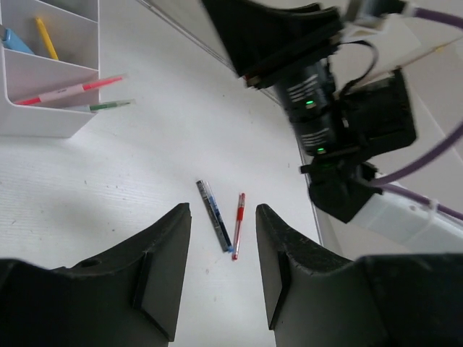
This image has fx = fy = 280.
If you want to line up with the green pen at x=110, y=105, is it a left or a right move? left
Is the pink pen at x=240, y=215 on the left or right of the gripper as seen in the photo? right
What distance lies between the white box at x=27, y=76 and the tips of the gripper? about 0.29 metres
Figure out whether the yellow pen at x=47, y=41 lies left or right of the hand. left
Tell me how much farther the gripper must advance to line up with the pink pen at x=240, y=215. about 0.23 metres
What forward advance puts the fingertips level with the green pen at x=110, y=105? about 0.21 metres
